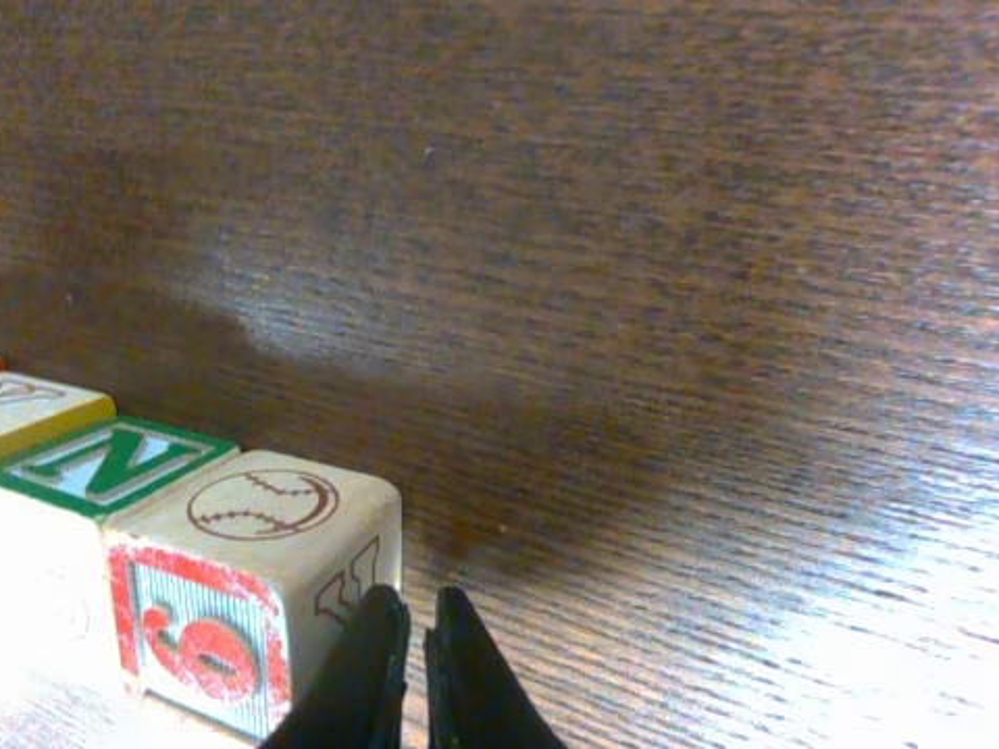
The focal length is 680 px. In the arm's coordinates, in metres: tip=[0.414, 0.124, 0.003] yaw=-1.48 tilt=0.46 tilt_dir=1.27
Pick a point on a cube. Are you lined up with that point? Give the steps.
Cube: at (248, 558)
Going straight down, the gripper lands at: (440, 581)
Error right in the picture ≈ -0.014 m
Error up in the picture ≈ 0.015 m
Picture right, in the arm's axes = (cos(yaw), sin(yaw)) = (cos(-1.48), sin(-1.48)) = (0.091, -0.996)
Picture up, in the arm's axes = (-sin(yaw), cos(yaw)) = (0.996, 0.091)
Move = error right × picture right + error up × picture up = -0.014 × (0.091, -0.996) + 0.015 × (0.996, 0.091) = (0.014, 0.015) m
Goal = tip + move = (0.414, 0.124) + (0.014, 0.015) = (0.428, 0.139) m
Distance to move = √(0.014² + 0.015²) = 0.021 m
Lined up (within 0.02 m)? 0.021 ≥ 0.02, so no
